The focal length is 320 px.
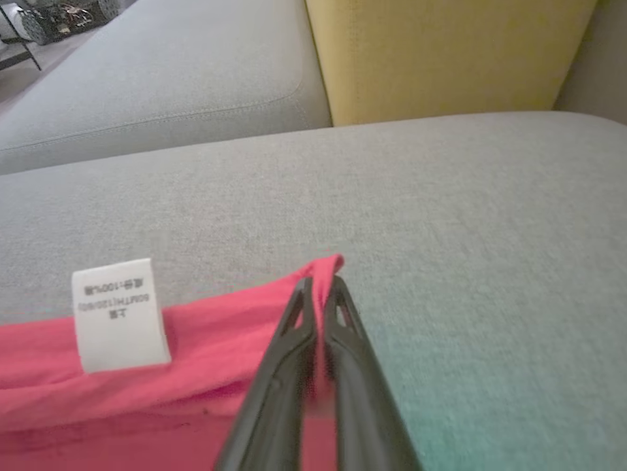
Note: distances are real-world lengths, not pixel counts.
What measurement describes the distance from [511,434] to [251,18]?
0.802m

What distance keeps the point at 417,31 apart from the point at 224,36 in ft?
1.280

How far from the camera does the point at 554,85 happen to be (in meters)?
0.420

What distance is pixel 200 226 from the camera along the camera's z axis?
223 mm

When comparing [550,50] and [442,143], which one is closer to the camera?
[442,143]

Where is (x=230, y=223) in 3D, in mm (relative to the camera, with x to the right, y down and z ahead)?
(-56, -8, 221)

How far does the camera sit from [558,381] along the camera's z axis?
0.133 m

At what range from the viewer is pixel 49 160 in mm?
486

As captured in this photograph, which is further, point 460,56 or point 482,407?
point 460,56

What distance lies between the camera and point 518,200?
0.216m

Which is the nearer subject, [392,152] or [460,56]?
[392,152]

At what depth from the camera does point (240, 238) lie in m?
0.209

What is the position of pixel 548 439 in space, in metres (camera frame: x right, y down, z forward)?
(0.094, 0.081, 0.117)

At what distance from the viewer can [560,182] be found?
0.750ft

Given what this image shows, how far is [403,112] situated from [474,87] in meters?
0.090

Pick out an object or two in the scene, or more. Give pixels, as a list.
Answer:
- white care label [118, 313]

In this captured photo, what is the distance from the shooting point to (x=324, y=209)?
223 mm

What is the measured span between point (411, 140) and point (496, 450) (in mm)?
240
